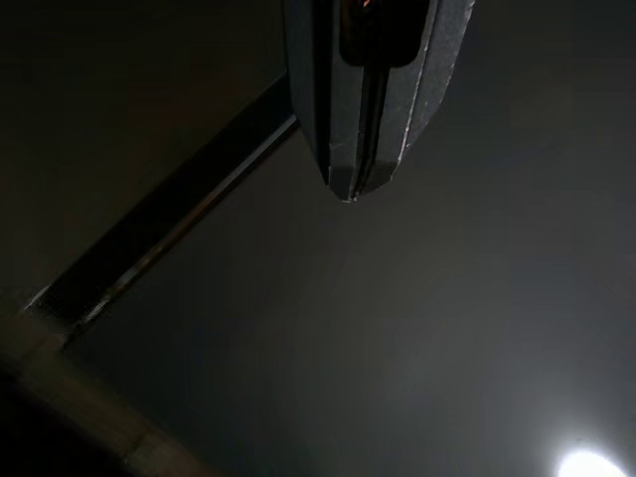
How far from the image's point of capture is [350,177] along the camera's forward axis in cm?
9.1

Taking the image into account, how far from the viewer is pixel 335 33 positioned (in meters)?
0.066

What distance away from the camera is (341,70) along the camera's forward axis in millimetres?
70

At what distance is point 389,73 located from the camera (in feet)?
0.229

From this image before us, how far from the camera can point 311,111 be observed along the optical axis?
3.13 inches
